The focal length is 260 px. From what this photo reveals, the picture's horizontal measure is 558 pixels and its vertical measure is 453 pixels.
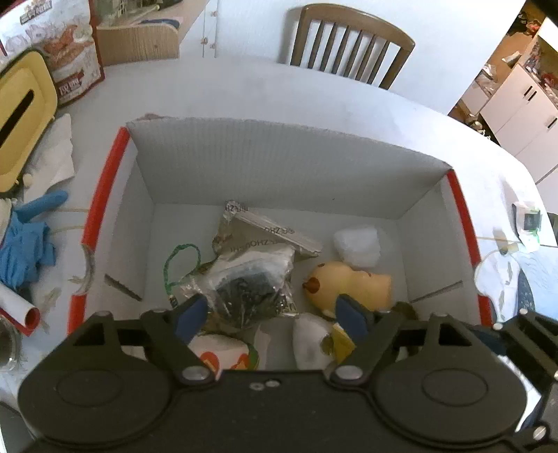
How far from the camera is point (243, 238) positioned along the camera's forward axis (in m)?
0.221

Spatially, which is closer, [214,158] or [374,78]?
[214,158]

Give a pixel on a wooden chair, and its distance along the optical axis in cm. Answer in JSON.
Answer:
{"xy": [359, 19], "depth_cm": 61.2}

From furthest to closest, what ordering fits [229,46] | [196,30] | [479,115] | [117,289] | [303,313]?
[479,115] → [229,46] → [196,30] → [303,313] → [117,289]

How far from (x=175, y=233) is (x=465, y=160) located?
499 mm

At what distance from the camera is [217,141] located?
17.3 cm

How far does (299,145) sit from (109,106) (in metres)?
0.293

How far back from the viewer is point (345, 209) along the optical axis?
0.254 meters

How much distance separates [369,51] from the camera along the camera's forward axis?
74.5 cm

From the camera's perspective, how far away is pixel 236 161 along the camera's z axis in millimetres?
191

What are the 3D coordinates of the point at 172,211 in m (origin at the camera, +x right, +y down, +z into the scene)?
(-0.099, -0.024, 0.233)

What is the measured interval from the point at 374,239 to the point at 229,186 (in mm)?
140

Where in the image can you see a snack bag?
[63, 49]

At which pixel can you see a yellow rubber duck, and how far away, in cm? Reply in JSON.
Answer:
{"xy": [349, 284], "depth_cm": 19.5}

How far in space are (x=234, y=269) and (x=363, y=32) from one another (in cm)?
95.6

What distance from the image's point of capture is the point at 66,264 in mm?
194

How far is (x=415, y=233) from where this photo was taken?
24.1 cm

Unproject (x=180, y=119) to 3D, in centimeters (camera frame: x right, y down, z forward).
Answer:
(-6.4, -7.7, 15.2)

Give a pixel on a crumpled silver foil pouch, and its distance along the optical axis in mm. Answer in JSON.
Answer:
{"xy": [251, 233], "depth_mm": 225}

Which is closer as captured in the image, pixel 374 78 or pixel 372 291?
pixel 372 291

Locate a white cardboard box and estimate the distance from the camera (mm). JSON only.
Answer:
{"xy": [279, 164], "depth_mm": 196}

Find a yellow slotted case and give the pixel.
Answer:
(24, 108)

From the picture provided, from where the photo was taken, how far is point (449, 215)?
0.191 metres
